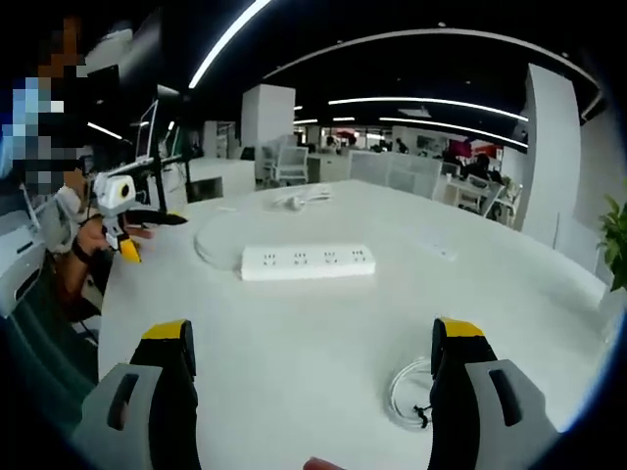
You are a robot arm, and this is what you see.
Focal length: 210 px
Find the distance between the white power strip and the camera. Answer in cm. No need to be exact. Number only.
29

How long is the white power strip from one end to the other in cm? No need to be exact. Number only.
20

